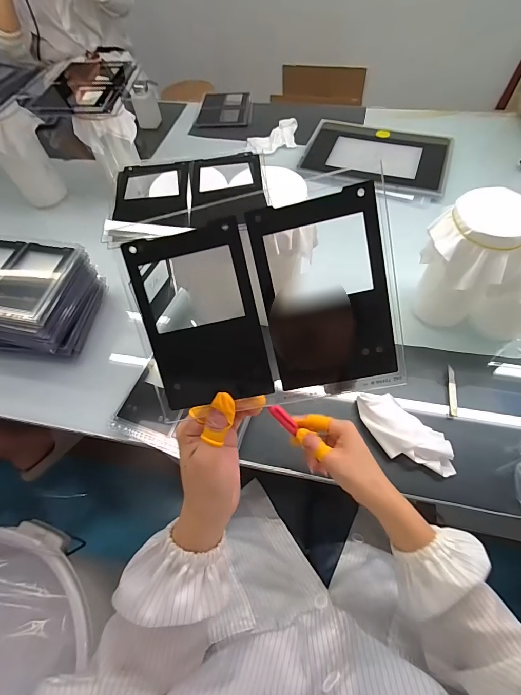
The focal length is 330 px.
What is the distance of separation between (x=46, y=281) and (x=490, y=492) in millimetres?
767

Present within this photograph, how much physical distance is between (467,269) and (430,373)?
1.036ft

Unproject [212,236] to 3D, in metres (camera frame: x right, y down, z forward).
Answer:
(-0.035, -0.080, 0.238)

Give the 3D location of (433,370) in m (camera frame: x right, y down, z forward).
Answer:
(0.374, 0.050, 0.714)

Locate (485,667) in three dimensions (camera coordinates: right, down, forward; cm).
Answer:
(20.6, 29.2, 30.3)

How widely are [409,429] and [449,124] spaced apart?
38.58 inches

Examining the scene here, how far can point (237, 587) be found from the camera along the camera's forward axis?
0.44m

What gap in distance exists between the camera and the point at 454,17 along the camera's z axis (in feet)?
5.36

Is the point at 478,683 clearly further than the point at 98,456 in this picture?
No

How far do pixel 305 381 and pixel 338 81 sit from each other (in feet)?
7.21

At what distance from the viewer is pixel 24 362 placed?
23.13 inches

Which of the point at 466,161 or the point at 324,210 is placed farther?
the point at 466,161

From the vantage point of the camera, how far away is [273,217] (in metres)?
0.23

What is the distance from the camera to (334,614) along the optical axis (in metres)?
0.39

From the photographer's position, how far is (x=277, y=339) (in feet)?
0.85

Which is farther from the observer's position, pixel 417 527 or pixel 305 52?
pixel 305 52

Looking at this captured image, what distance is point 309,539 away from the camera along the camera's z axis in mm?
543

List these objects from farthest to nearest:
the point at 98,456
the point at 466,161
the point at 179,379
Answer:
the point at 98,456
the point at 466,161
the point at 179,379

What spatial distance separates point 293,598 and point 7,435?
77.1cm

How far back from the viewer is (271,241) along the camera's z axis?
417 millimetres

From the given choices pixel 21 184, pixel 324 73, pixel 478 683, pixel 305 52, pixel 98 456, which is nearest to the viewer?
pixel 478 683

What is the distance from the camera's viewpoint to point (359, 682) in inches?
11.48

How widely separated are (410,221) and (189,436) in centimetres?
68.7
